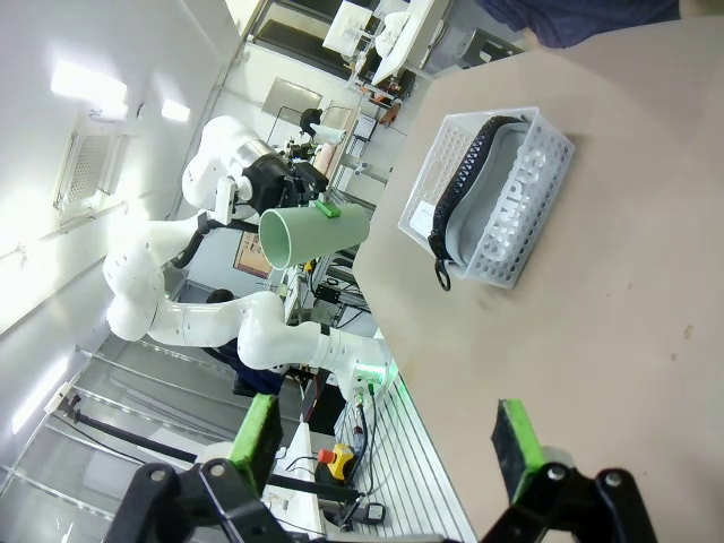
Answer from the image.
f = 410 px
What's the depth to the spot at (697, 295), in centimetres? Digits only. 23.2
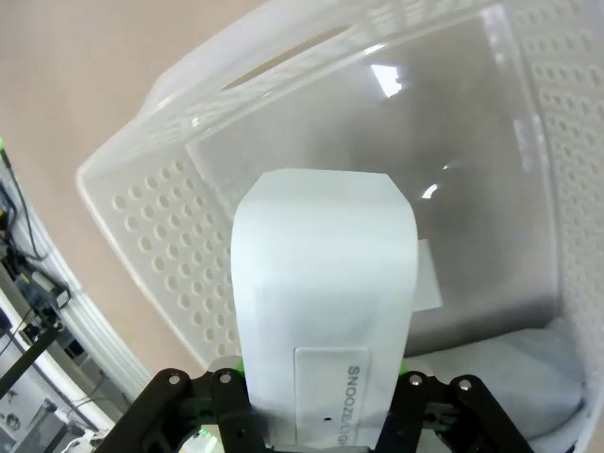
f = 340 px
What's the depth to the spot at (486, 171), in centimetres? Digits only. 15.6
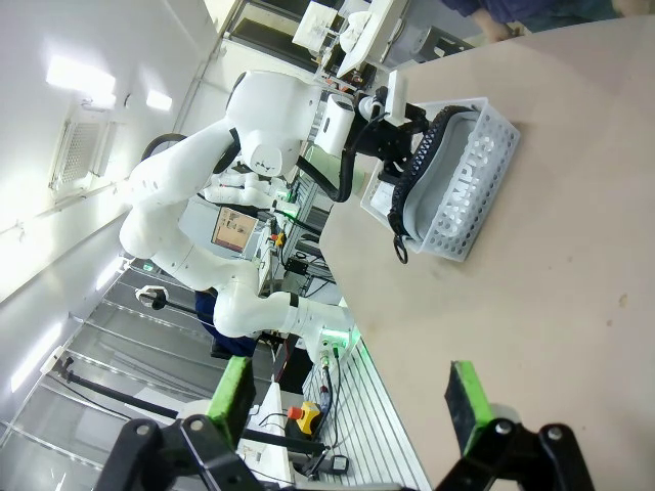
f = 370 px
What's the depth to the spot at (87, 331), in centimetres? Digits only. 318.0
